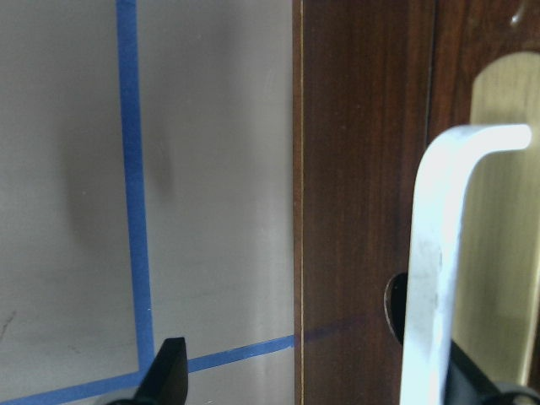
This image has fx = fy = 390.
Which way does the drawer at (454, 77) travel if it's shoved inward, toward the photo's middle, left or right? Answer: left
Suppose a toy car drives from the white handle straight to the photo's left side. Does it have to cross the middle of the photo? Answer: yes
